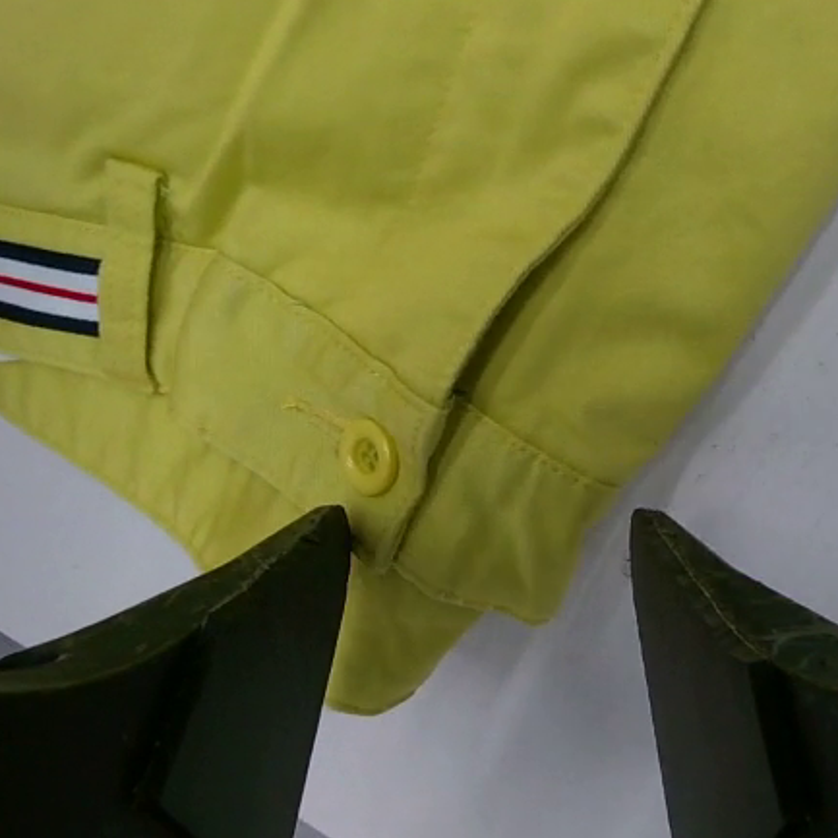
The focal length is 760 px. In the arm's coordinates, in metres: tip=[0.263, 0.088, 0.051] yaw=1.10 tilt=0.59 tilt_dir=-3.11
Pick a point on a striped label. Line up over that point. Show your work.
Striped label: at (6, 283)
Spot straight below the gripper: (488, 528)
Offset right in the image ≈ -0.124 m
Offset up in the image ≈ 0.040 m
Image right, in the arm's axes = (cos(yaw), sin(yaw)) = (cos(1.10), sin(1.10)) = (0.454, 0.891)
Image up, in the arm's axes = (-sin(yaw), cos(yaw)) = (-0.891, 0.454)
Move = offset right × image right + offset up × image up = -0.124 × (0.454, 0.891) + 0.040 × (-0.891, 0.454) = (-0.092, -0.092) m
Goal = tip + move = (0.263, 0.088) + (-0.092, -0.092) = (0.171, -0.004) m
Length of the move = √((-0.092)² + (-0.092)²) = 0.130 m
Lined up before moving (within 0.02 m)? 0.130 ≥ 0.02, so no
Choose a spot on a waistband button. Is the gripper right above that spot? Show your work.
Waistband button: at (370, 457)
Spot straight below the gripper: (488, 528)
Offset right in the image ≈ -0.022 m
Offset up in the image ≈ 0.013 m
Image right, in the arm's axes = (cos(yaw), sin(yaw)) = (cos(1.10), sin(1.10)) = (0.454, 0.891)
Image up, in the arm's axes = (-sin(yaw), cos(yaw)) = (-0.891, 0.454)
Move = offset right × image right + offset up × image up = -0.022 × (0.454, 0.891) + 0.013 × (-0.891, 0.454) = (-0.022, -0.014) m
Goal = tip + move = (0.263, 0.088) + (-0.022, -0.014) = (0.241, 0.074) m
Length of the move = √((-0.022)² + (-0.014)²) = 0.026 m
Lined up (within 0.02 m)? 0.026 ≥ 0.02, so no
